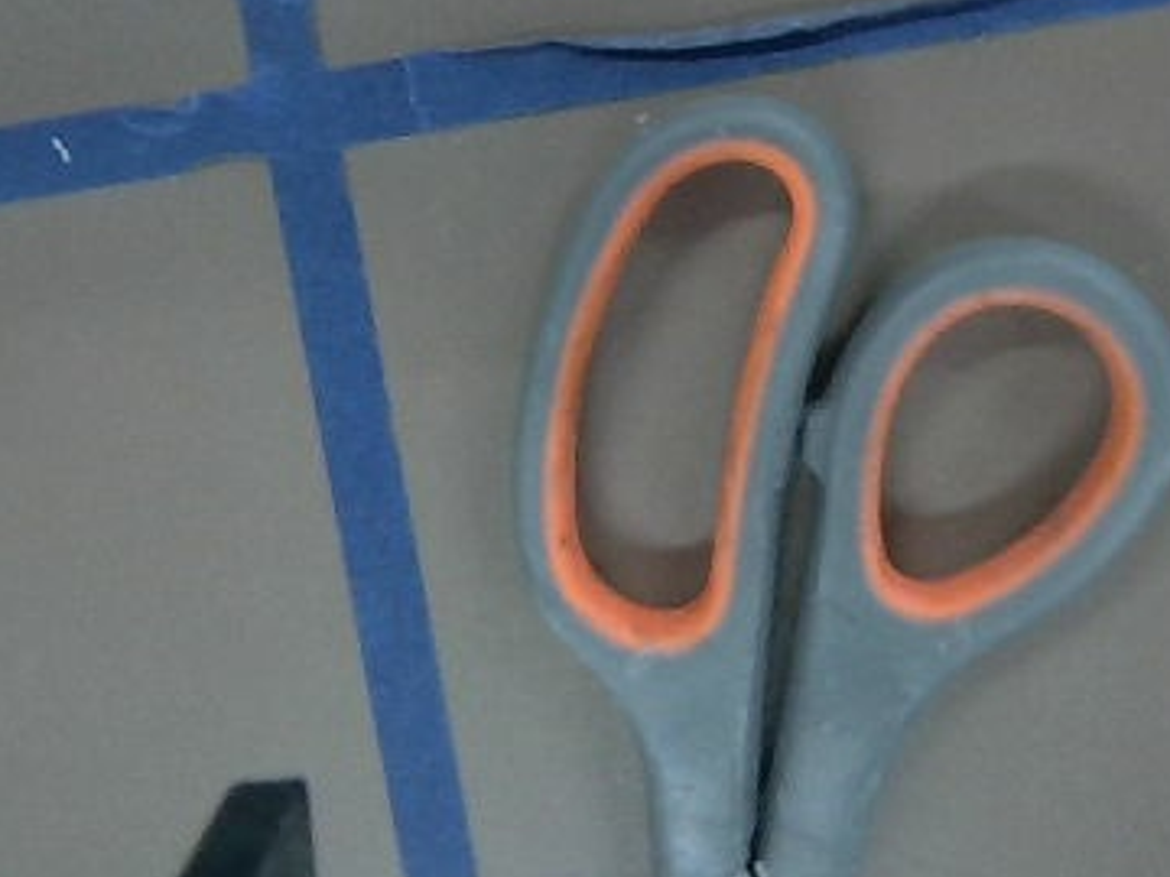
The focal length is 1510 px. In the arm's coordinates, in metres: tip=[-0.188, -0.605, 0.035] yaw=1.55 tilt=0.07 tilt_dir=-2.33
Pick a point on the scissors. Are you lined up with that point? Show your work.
Scissors: pixel (827, 547)
Where the gripper would land: (760, 707)
Error right in the image ≈ 0.009 m
Error up in the image ≈ 0.020 m
Image right, in the arm's axes = (cos(yaw), sin(yaw)) = (cos(1.55), sin(1.55)) = (0.021, 1.000)
Image up, in the arm's axes = (-sin(yaw), cos(yaw)) = (-1.000, 0.021)
Move = error right × image right + error up × image up = 0.009 × (0.021, 1.000) + 0.020 × (-1.000, 0.021) = (-0.020, 0.009) m
Target = tip + move = (-0.188, -0.605) + (-0.020, 0.009) = (-0.208, -0.596) m
Distance to move = √((-0.020)² + 0.009²) = 0.022 m
Lined up (within 0.02 m)? 0.022 ≥ 0.02, so no
